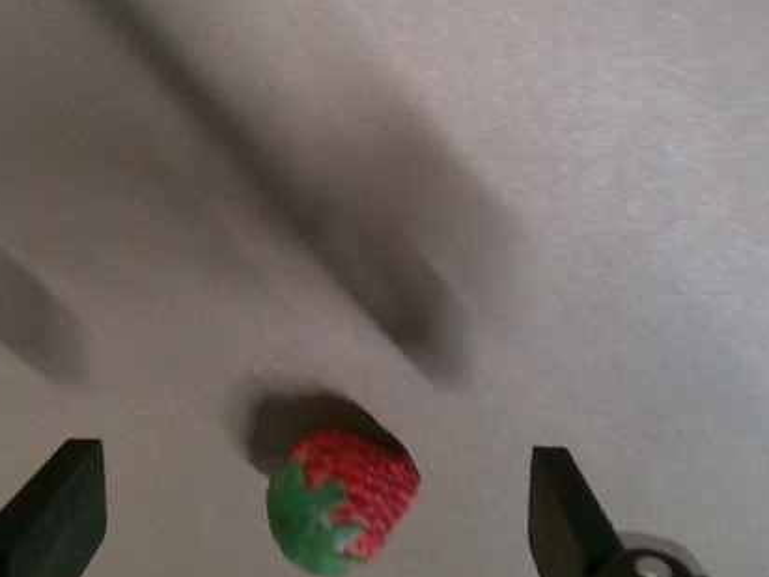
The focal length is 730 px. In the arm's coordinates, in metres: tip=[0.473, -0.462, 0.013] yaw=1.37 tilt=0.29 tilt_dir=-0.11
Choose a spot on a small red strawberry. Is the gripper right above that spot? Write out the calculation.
Small red strawberry: at (340, 493)
Spot straight below the gripper: (318, 485)
Offset right in the image ~ 0.005 m
Offset up in the image ~ -0.002 m
Image right, in the arm's axes = (cos(yaw), sin(yaw)) = (cos(1.37), sin(1.37)) = (0.199, 0.980)
Image up, in the arm's axes = (-sin(yaw), cos(yaw)) = (-0.980, 0.199)
Move = offset right * image right + offset up * image up = 0.005 * (0.199, 0.980) + (-0.002) * (-0.980, 0.199) = (0.003, 0.005) m
New position = tip + move = (0.473, -0.462) + (0.003, 0.005) = (0.476, -0.457) m
Distance to move = sqrt(0.003**2 + 0.005**2) = 0.006 m
Lined up (within 0.02 m)? 0.006 < 0.02, so yes
